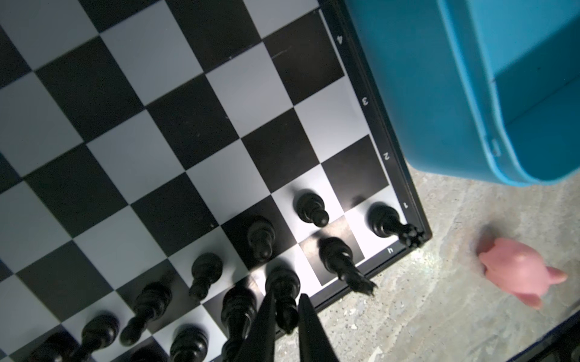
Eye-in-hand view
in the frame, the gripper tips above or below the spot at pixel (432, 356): above
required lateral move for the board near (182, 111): left
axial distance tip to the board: 42 mm
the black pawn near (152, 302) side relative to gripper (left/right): left
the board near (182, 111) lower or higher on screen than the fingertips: higher
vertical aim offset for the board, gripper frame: up 74 mm
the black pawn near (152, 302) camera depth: 104 mm
